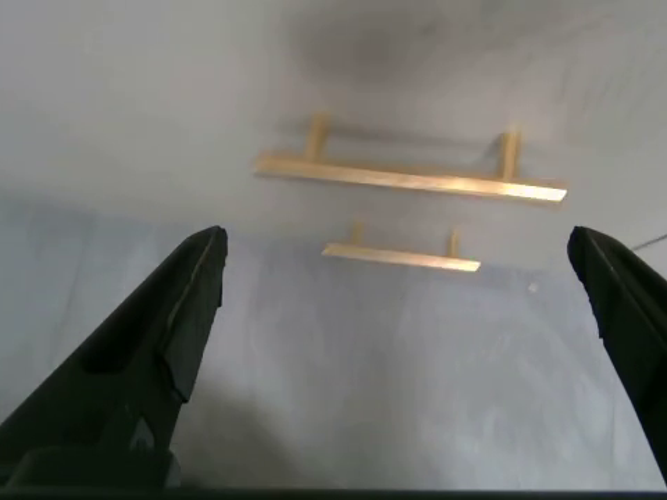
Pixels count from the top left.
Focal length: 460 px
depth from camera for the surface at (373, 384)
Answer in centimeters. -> around 59.9 cm
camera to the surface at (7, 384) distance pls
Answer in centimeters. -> around 68.5 cm
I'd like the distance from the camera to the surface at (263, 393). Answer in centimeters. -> around 62.0 cm
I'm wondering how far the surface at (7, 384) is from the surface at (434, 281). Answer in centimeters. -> around 62.7 cm
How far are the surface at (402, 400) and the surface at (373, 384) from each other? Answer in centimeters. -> around 4.4 cm
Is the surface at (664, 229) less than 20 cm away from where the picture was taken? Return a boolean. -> false
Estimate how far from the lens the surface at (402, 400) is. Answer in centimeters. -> around 58.9 cm
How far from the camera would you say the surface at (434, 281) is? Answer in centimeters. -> around 61.2 cm
